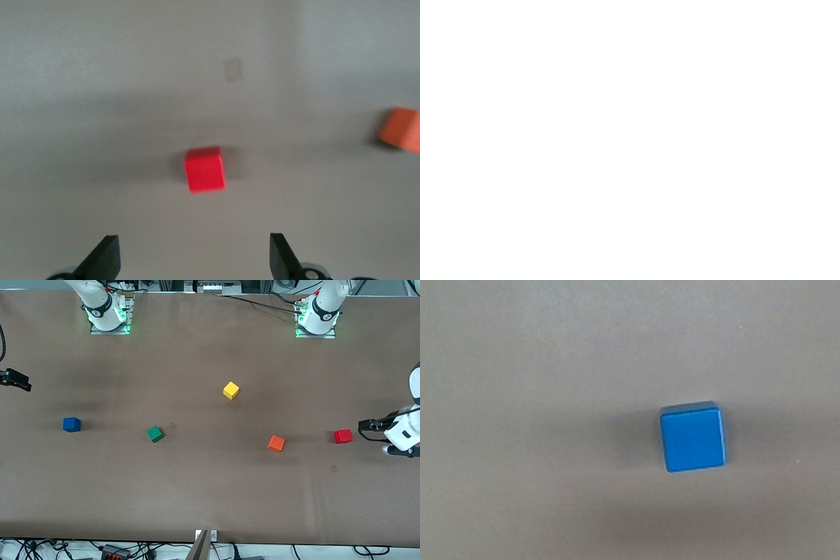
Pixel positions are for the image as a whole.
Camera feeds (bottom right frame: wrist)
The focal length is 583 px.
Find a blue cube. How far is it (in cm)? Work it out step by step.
Pixel: (695, 438)
Edges: (689, 405), (697, 469)
Span in pixels = sqrt((697 - 689)^2 + (469 - 405)^2) = 64 px
Physical span: about 5.4 cm
Distance from the camera = focal length * physical span / span in pixels = 583 * 5.4 / 64 = 49.2 cm
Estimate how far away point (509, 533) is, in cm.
54.7
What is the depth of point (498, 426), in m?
0.53
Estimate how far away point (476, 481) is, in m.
0.54
